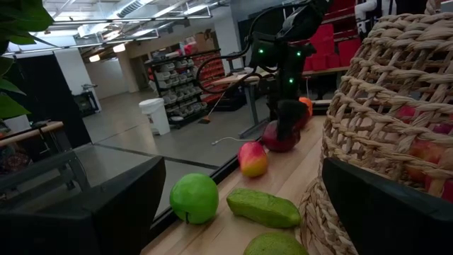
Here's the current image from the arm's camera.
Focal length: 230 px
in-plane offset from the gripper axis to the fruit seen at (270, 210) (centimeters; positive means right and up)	(5.1, -17.2)
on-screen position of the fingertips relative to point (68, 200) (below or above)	above
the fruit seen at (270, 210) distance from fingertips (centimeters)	25.5
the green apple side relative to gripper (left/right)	left
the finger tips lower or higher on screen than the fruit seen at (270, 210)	higher
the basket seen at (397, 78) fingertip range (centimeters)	16.1
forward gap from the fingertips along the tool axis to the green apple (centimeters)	21.6
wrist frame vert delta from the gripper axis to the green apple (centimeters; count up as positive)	-17.0
